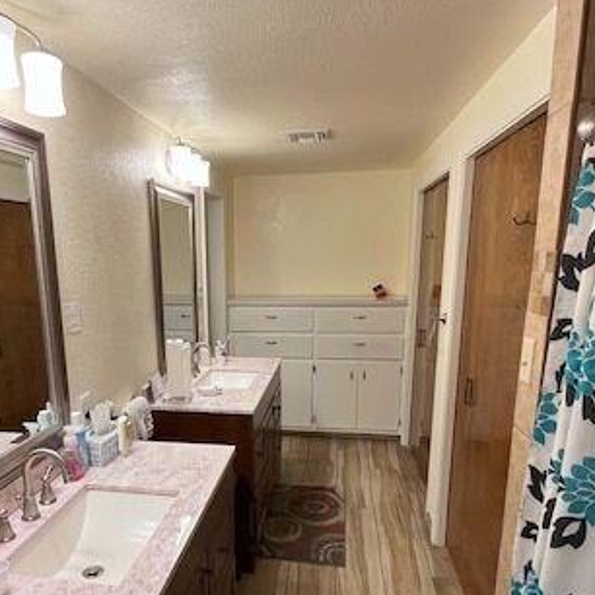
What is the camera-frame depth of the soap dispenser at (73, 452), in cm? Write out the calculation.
Edges: (72, 425), (75, 480)
True size across the line of sight ~ 19.0 cm
Size in the image = sqrt((75 - 72)**2 + (480 - 425)**2) = 55 px
Focal length ~ 480 px
Depth = focal length * true size / size in the image = 480 * 19.0 / 55 = 165.8 cm
